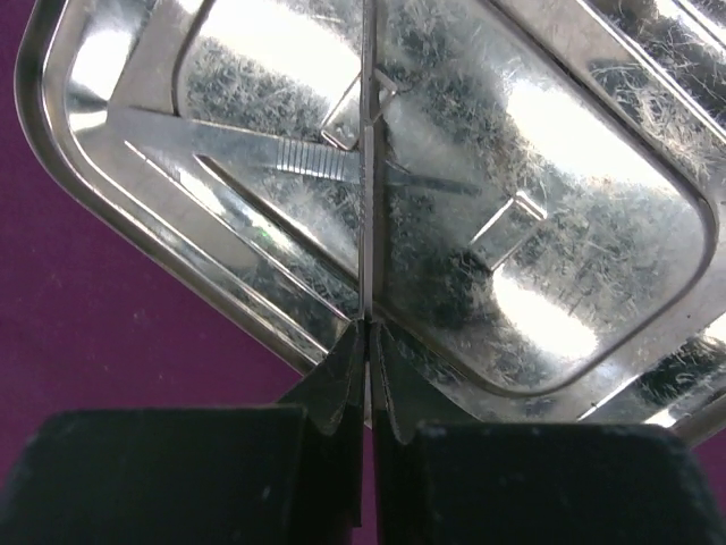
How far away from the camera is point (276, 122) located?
0.465 feet

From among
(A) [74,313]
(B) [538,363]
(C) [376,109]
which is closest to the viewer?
(C) [376,109]

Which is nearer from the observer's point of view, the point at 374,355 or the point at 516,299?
the point at 374,355

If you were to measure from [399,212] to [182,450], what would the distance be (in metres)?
0.121

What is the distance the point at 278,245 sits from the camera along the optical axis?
156 mm

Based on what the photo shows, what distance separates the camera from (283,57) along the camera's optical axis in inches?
5.31

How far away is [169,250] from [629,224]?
0.156 metres

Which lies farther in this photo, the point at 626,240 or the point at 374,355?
the point at 626,240

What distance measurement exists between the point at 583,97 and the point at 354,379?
0.336 feet

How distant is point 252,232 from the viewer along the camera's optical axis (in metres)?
0.156

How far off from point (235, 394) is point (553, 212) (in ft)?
0.455

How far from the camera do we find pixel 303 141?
143mm

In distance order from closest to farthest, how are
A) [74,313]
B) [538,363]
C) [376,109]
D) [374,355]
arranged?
1. [374,355]
2. [376,109]
3. [538,363]
4. [74,313]

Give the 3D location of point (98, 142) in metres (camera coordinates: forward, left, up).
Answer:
(0.153, 0.095, 0.047)

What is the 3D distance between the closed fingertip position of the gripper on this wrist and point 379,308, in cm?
1.3

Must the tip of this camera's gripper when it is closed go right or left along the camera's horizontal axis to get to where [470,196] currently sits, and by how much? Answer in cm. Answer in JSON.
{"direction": "right", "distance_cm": 3.2}

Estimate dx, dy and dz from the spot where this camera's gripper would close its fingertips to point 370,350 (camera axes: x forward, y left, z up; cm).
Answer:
(-3.1, -0.1, -0.1)

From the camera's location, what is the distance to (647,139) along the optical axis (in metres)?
0.127

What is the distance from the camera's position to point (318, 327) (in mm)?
165

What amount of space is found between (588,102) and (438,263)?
65 millimetres

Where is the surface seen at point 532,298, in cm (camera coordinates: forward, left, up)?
(14.9, -5.4, -0.6)

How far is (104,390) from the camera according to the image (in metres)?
0.193

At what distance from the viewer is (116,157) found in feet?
0.505

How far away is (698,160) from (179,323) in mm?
184

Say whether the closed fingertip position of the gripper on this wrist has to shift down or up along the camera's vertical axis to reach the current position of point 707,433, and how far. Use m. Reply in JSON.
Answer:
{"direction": "down", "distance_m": 0.036}

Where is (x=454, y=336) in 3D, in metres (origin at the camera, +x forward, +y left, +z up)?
(0.158, -0.029, -0.020)
